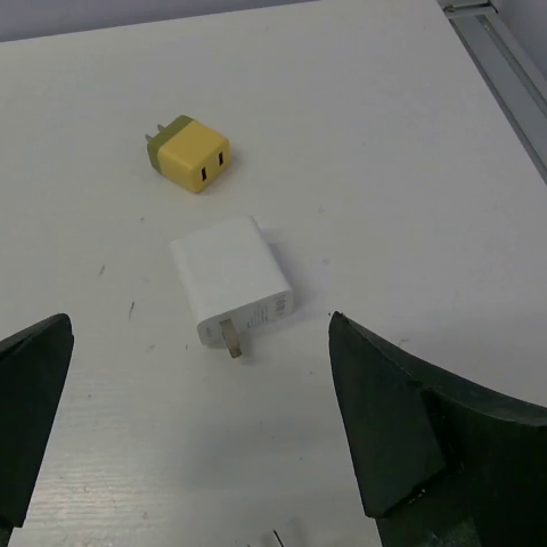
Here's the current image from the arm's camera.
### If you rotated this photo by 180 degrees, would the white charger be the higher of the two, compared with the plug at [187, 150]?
yes

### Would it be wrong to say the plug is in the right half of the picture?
yes

